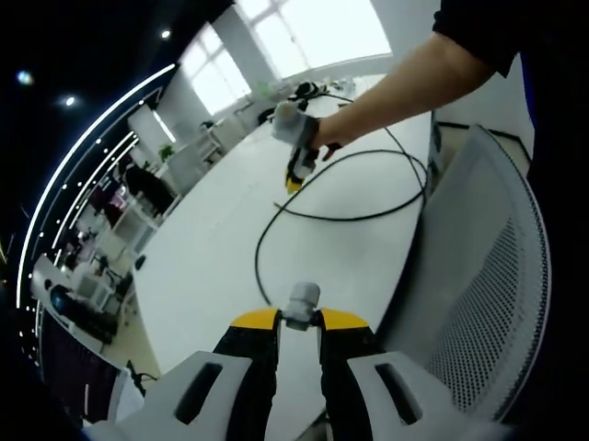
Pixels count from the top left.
Input: Estimate the true distance between point (x=207, y=156) and point (x=163, y=312). Answer in inches. Use a full sentence.
Output: distance from point (x=207, y=156) to point (x=163, y=312) is roughly 113.9 inches
Input: Range to point (x=153, y=114)? Answer in inches. Use a full sentence.
Output: Looking through the camera, point (x=153, y=114) is about 132.8 inches away.
Input: If I'm looking through this camera, how far away is point (x=265, y=320)? Answer in inches. Use a full sentence.
Output: Point (x=265, y=320) lies at roughly 3.5 inches from the camera.
Input: How far away from the viewer does point (x=207, y=156) sit? Answer in inches. Use a full sentence.
Output: The z-distance from the camera to point (x=207, y=156) is 110.6 inches.
Input: How far is point (x=327, y=239) from me, looking through this camera? Answer in inches. Use a full sentence.
Output: The estimated depth of point (x=327, y=239) from the camera is 16.6 inches.
Input: Which is closer to the camera if you compare point (x=355, y=257) and point (x=318, y=320)? Use a full sentence.
Output: From the camera's viewpoint, the closer of point (x=355, y=257) and point (x=318, y=320) is point (x=318, y=320).
Input: Along the viewing direction, how far away is point (x=163, y=312)? Answer in inches. Use a full sentence.
Output: Point (x=163, y=312) lies at roughly 18.7 inches from the camera.
